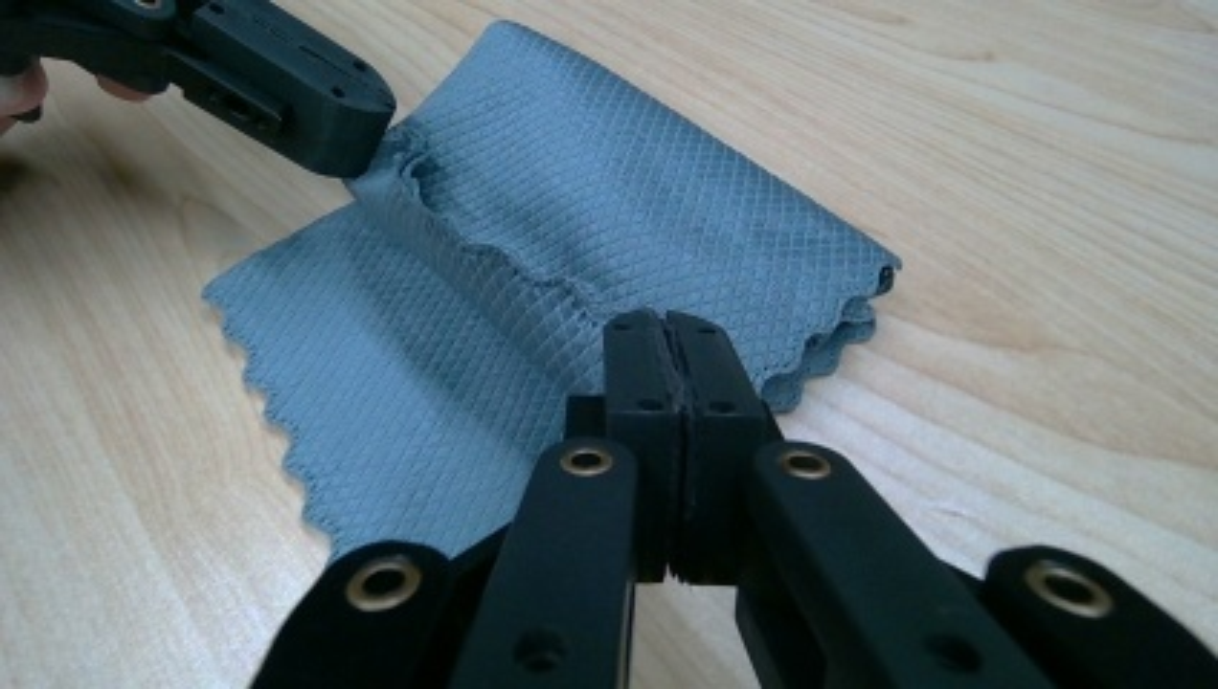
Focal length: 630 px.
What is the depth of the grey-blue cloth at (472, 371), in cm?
13.5
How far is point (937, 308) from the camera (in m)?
0.152
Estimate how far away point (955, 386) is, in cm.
13.9
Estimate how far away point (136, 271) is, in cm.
17.0
